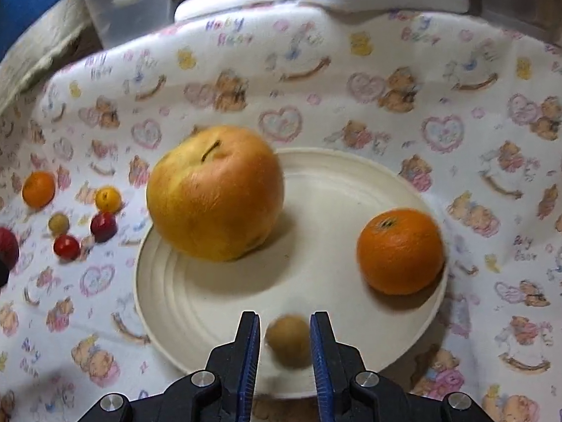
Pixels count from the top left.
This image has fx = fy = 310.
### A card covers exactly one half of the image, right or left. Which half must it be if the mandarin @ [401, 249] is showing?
left

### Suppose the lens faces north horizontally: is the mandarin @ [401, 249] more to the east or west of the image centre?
east

